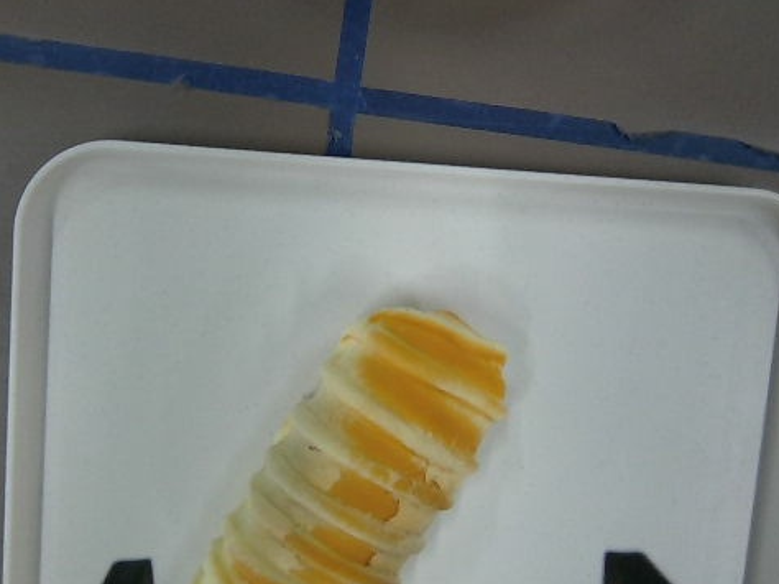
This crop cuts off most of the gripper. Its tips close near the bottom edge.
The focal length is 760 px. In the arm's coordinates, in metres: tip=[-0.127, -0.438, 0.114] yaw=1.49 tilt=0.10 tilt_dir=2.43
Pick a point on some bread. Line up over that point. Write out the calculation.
Bread: pixel (373, 453)
Where the gripper would land: (336, 458)
Error right in the image ≈ 0.013 m
Error up in the image ≈ 0.002 m
Image right, in the arm's axes = (cos(yaw), sin(yaw)) = (cos(1.49), sin(1.49)) = (0.081, 0.997)
Image up, in the arm's axes = (-sin(yaw), cos(yaw)) = (-0.997, 0.081)
Move = error right * image right + error up * image up = 0.013 * (0.081, 0.997) + 0.002 * (-0.997, 0.081) = (-0.001, 0.013) m
New position = tip + move = (-0.127, -0.438) + (-0.001, 0.013) = (-0.128, -0.425) m
Distance to move = sqrt((-0.001)^2 + 0.013^2) = 0.013 m
Lined up before the move (within 0.02 m)? 0.013 < 0.02, so yes
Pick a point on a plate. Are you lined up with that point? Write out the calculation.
Plate: pixel (191, 280)
Where the gripper would land: (336, 458)
Error right in the image ≈ -0.051 m
Error up in the image ≈ 0.062 m
Image right, in the arm's axes = (cos(yaw), sin(yaw)) = (cos(1.49), sin(1.49)) = (0.081, 0.997)
Image up, in the arm's axes = (-sin(yaw), cos(yaw)) = (-0.997, 0.081)
Move = error right * image right + error up * image up = -0.051 * (0.081, 0.997) + 0.062 * (-0.997, 0.081) = (-0.066, -0.046) m
New position = tip + move = (-0.127, -0.438) + (-0.066, -0.046) = (-0.193, -0.484) m
Distance to move = sqrt((-0.066)^2 + (-0.046)^2) = 0.080 m
Lined up (within 0.02 m)? 0.080 >= 0.02, so no
